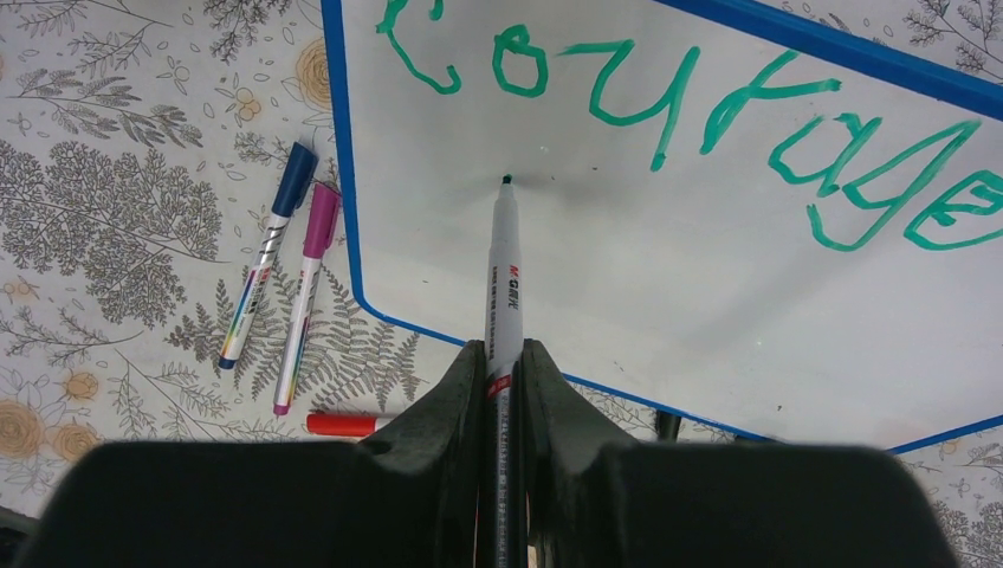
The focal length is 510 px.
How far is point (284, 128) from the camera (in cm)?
29.2
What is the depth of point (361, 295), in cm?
27.0
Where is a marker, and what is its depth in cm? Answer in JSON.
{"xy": [301, 165], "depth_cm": 28.5}
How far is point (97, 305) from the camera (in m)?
0.309
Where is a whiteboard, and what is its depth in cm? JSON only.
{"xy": [761, 218], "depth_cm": 16.3}
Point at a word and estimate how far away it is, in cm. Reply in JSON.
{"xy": [513, 42], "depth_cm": 13.6}
